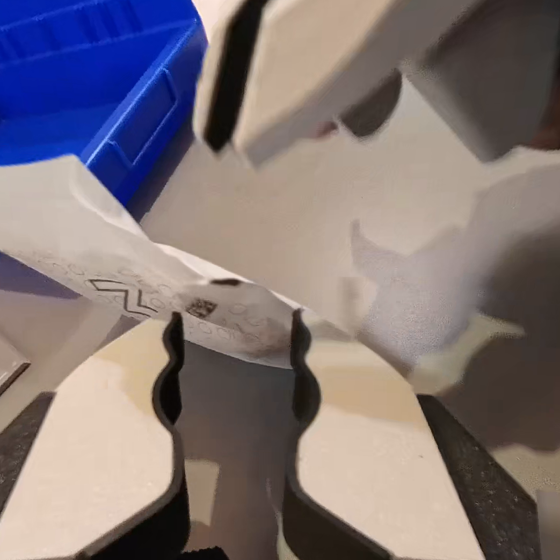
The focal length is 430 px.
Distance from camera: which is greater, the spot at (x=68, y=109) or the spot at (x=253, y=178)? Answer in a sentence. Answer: Between the spot at (x=253, y=178) and the spot at (x=68, y=109), the one that lies farther from the camera is the spot at (x=68, y=109).
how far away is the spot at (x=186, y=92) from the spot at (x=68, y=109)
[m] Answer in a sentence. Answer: The distance of the spot at (x=68, y=109) from the spot at (x=186, y=92) is about 0.18 metres.
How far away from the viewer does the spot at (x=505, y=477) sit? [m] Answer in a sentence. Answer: The spot at (x=505, y=477) appears at a camera distance of 0.07 metres.
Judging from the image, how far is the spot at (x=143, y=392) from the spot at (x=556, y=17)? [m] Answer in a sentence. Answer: A straight line from the spot at (x=143, y=392) to the spot at (x=556, y=17) would be 0.11 metres long.
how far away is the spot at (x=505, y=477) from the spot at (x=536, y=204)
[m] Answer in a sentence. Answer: Between the spot at (x=536, y=204) and the spot at (x=505, y=477), the distance is 0.18 metres.
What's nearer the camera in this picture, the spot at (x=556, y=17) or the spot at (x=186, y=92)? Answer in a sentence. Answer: Of the spot at (x=556, y=17) and the spot at (x=186, y=92), nearest the camera position is the spot at (x=556, y=17).
